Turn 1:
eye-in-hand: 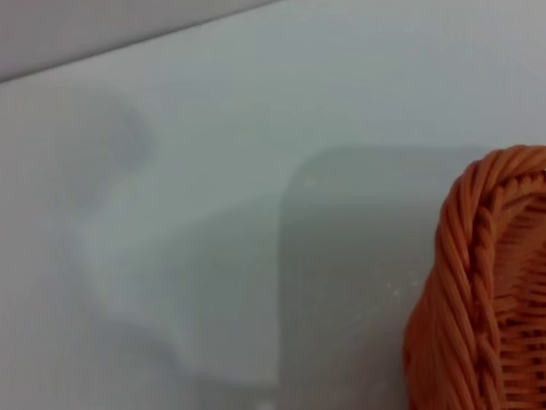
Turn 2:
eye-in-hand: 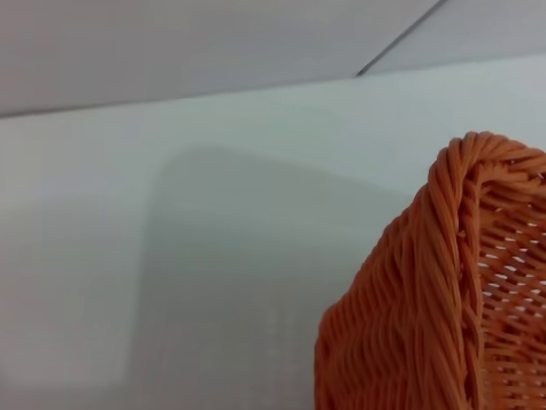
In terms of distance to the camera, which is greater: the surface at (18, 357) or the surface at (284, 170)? The surface at (284, 170)
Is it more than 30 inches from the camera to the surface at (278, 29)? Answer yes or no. No
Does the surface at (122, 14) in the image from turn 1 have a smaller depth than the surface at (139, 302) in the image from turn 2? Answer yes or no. Yes
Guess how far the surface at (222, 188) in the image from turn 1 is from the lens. About 10.8 inches
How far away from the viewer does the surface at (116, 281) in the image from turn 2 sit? About 11.5 inches
